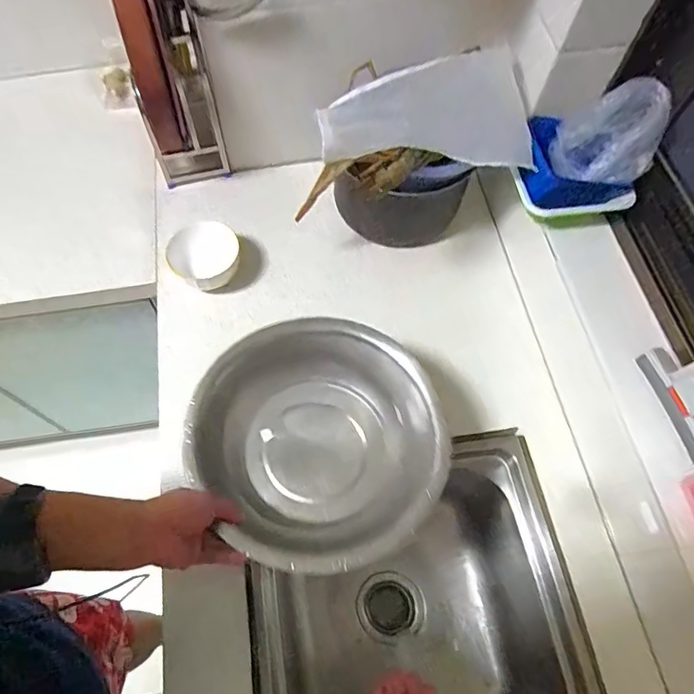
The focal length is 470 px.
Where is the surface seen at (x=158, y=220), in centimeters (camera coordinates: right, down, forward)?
(-35.9, -23.3, 88.3)

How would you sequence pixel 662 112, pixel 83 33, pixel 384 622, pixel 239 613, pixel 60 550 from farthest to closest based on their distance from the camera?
1. pixel 83 33
2. pixel 384 622
3. pixel 662 112
4. pixel 239 613
5. pixel 60 550

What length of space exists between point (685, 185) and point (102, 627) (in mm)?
982

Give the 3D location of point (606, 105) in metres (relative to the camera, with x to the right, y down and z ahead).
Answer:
(0.337, -0.312, 0.703)

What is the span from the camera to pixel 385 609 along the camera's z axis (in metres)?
0.744

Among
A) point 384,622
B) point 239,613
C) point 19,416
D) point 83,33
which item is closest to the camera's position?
point 239,613

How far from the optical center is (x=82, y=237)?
4.460 feet

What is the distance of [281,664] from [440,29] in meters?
0.860

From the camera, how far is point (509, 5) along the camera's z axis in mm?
722

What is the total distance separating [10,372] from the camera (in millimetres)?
962

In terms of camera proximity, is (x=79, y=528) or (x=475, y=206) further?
(x=475, y=206)

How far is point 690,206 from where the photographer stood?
686 mm

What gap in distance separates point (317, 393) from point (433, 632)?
44.8 cm

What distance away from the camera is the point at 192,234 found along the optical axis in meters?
0.789

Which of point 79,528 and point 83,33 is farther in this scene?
point 83,33

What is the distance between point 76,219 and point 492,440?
1.274 m

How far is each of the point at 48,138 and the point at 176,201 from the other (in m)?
0.532

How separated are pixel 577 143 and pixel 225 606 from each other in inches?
30.48

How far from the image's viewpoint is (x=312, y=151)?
2.951 feet

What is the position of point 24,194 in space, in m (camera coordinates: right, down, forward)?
(-0.886, -0.412, 1.254)

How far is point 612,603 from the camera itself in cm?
72.6

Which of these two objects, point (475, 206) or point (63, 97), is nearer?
point (475, 206)

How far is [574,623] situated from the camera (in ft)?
1.916
